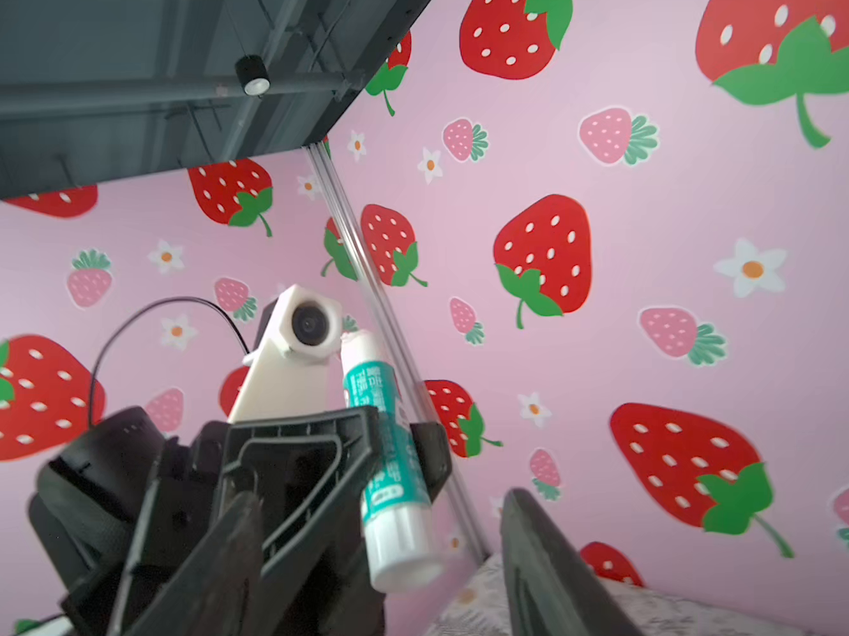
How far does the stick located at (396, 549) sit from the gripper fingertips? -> 15 millimetres
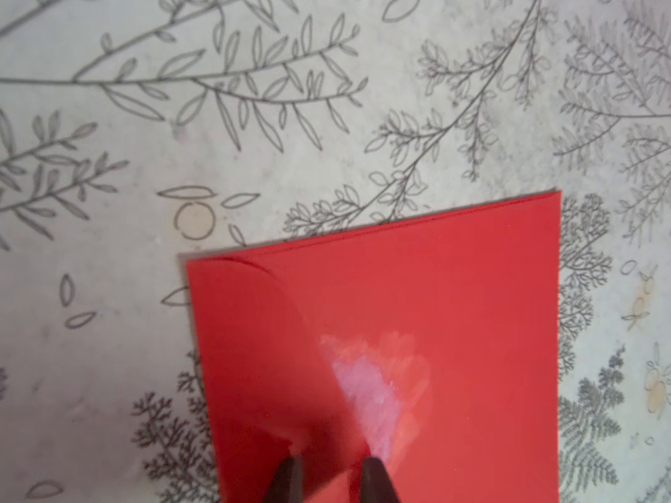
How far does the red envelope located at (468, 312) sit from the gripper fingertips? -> 50 millimetres
